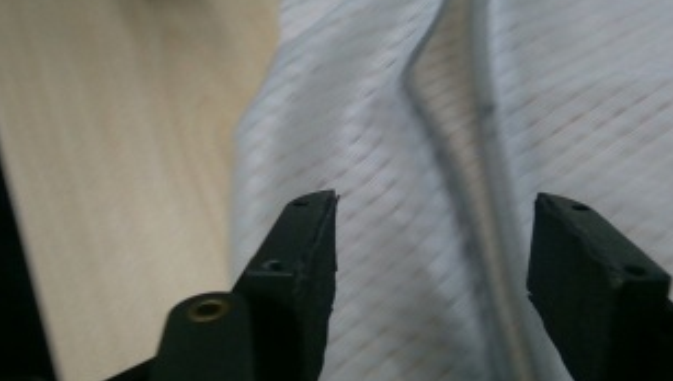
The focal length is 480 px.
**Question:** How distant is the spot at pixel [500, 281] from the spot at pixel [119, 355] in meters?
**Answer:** About 0.110m, straight-line.

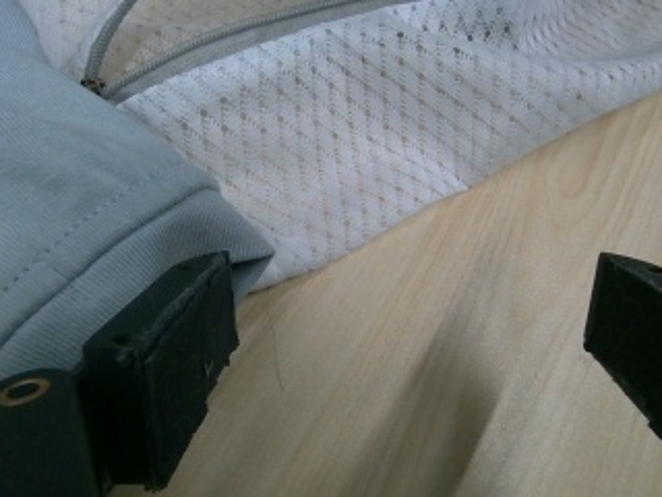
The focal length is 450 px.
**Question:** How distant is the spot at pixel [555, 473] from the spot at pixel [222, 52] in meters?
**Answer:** About 0.148m, straight-line.

